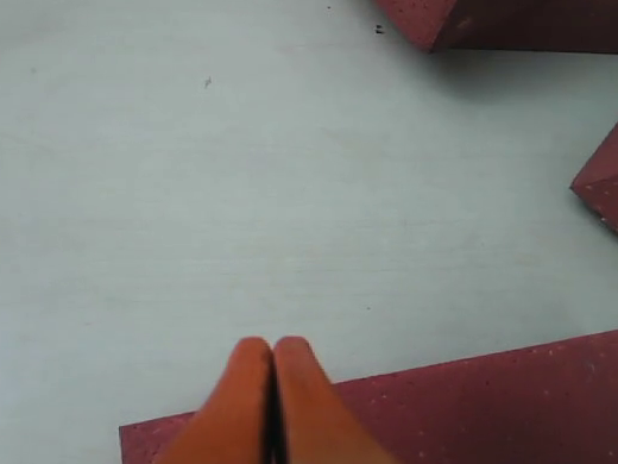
[INFO] lateral correction for the brick at 612,183: right
